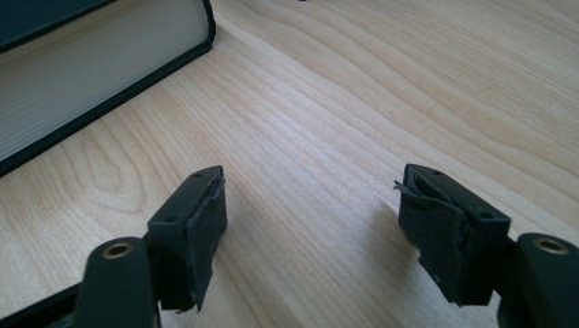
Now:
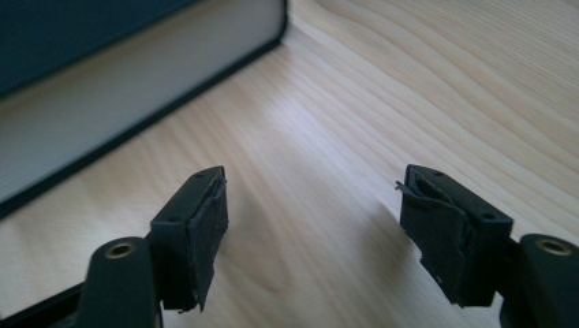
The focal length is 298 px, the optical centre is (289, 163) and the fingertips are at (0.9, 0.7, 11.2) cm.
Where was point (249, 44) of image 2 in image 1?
[176, 49]
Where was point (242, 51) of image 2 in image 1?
[169, 56]
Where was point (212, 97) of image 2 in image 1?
[138, 103]
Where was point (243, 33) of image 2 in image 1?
[167, 37]
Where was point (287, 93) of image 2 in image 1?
[215, 95]
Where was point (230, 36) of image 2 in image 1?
[152, 40]
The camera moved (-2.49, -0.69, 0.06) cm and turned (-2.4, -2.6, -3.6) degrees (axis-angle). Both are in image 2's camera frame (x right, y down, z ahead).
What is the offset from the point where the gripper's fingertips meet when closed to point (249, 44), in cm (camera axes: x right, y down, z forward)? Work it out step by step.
Same point in image 1: (176, 49)
Lens distortion: small
With the camera's turn undone = (176, 49) rotated by (2.4, 2.6, 3.6) degrees = (197, 30)
Shift in x = 197 − 249 = -52 px
Pixels from centre = 197 − 289 = -92 px
Depth = (focal length × move right − pixels from centre × move ahead) ÷ shift = (298 × (-2.49) − (-92) × 0.06) ÷ (-52) = (-742.02 − (-5.52)) ÷ (-52) = -736.5 ÷ (-52) = 14.2 cm
Right of the camera = (x − centre x) × depth ÷ focal length = (249 − 289) × 14.2 ÷ 298 = -1.9 cm
Down from the camera = (y − centre y) × depth ÷ focal length = (44 − 163) × 14.2 ÷ 298 = -5.7 cm
Offset = (right, down, depth) − fingertips = (-1.9, -5.7, 14.2) − (0.9, 0.7, 11.2) = (-2.8, -6.4, 3.0) cm
Would the fingertips close on that exact spot? no
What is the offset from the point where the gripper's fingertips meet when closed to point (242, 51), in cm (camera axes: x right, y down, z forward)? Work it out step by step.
Same point in image 1: (169, 56)
Lens distortion: small
With the camera's turn undone = (169, 56) rotated by (2.4, 2.6, 3.6) degrees = (190, 37)
Shift in x = 190 − 242 = -52 px
Pixels from centre = 190 − 289 = -99 px
Depth = (focal length × move right − pixels from centre × move ahead) ÷ shift = (298 × (-2.49) − (-99) × 0.06) ÷ (-52) = (-742.02 − (-5.94)) ÷ (-52) = -736.08 ÷ (-52) = 14.2 cm
Right of the camera = (x − centre x) × depth ÷ focal length = (242 − 289) × 14.2 ÷ 298 = -2.2 cm
Down from the camera = (y − centre y) × depth ÷ focal length = (51 − 163) × 14.2 ÷ 298 = -5.3 cm
Offset = (right, down, depth) − fingertips = (-2.2, -5.3, 14.2) − (0.9, 0.7, 11.2) = (-3.1, -6.0, 3.0) cm
Would the fingertips close on that exact spot? no
